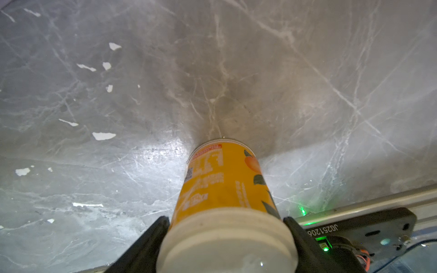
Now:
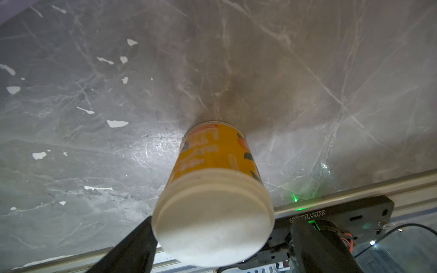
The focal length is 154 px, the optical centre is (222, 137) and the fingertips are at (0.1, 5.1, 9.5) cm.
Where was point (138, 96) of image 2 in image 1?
[125, 105]
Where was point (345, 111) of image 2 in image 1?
[358, 115]
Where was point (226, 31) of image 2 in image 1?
[220, 30]
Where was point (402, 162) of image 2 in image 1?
[425, 170]
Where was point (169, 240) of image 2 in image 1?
out of view
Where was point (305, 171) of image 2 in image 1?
[314, 182]
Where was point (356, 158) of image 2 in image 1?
[372, 167]
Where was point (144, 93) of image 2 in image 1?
[131, 101]
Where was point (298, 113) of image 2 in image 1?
[305, 119]
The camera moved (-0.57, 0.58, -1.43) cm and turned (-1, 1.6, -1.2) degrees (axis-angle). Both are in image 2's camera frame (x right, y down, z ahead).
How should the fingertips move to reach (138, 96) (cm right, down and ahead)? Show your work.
Match in image 1: (125, 105)
Lens distortion: small
Corrected for the turn = (125, 105) rotated by (1, -1.6, 1.2) degrees = (119, 99)
Disparity in x = 119 - 138 = -19 px
Pixels from centre = 119 - 222 = -103 px
Depth = (focal length * move right - pixels from centre * move ahead) / disparity = (154 * (-0.57) - (-103) * (-1.43)) / (-19) = (-87.78 - 147.29) / (-19) = -235.07 / (-19) = 12.4 cm
Right of the camera ~ -6.8 cm
Down from the camera ~ -3.1 cm
Offset = (right, down, depth) - fingertips = (-6.8, -3.1, 12.4) - (0.1, 5.1, 9.5) = (-6.9, -8.2, 2.9) cm
Would the fingertips close on that exact spot? no
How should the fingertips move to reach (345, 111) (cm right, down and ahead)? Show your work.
Match in image 1: (358, 115)
Lens distortion: small
Corrected for the turn = (358, 115) rotated by (1, -1.6, 1.2) degrees = (351, 116)
Disparity in x = 351 - 345 = 6 px, too small to triangulate
Estimated depth ~ 14.3 cm
Right of the camera = (x - centre x) * depth / focal length = (345 - 222) * 14.3 / 154 = 11.4 cm
Down from the camera = (y - centre y) * depth / focal length = (111 - 137) * 14.3 / 154 = -2.4 cm
Offset = (right, down, depth) - fingertips = (11.4, -2.4, 14.3) - (0.1, 5.1, 9.5) = (11.3, -7.5, 4.8) cm
Would the fingertips close on that exact spot? no
